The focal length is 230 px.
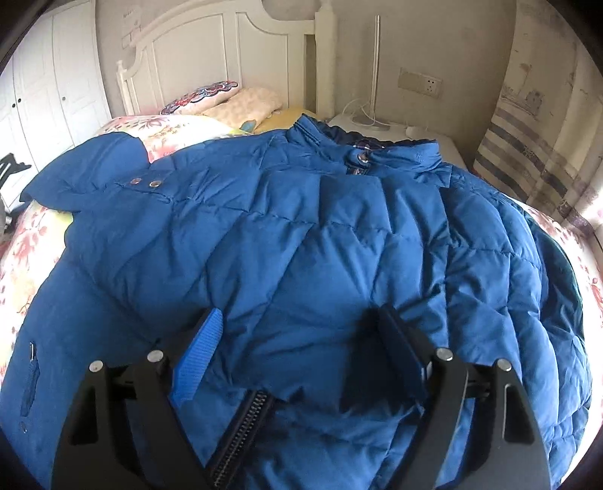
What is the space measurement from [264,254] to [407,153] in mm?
186

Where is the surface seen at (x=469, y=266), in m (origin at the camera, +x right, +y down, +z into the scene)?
(0.102, 0.010, 0.116)

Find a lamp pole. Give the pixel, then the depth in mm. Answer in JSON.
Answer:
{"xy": [375, 68], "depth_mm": 649}

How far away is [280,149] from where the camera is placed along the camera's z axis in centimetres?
23.3

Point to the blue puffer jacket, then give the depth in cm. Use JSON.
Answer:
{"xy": [301, 241], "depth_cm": 13.5}

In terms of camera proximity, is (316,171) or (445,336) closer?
(445,336)

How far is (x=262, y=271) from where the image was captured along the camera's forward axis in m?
0.123

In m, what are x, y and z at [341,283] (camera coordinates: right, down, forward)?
(0.020, 0.017, 0.116)

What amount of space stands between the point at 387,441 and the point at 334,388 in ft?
0.128

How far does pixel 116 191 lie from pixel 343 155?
9.53 inches

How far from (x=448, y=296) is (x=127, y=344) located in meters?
0.183

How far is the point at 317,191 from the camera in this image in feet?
0.547

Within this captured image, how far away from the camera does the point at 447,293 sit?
11.2 cm

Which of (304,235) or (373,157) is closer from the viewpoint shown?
(304,235)

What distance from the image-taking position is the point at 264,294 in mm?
118

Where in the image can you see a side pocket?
(32, 377)

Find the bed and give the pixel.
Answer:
[27, 248]

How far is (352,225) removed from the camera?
140mm

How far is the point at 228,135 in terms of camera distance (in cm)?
34.5

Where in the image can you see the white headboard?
(225,49)

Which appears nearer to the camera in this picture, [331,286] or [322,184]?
[331,286]

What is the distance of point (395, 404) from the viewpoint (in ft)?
0.266

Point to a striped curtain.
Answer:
(528,142)
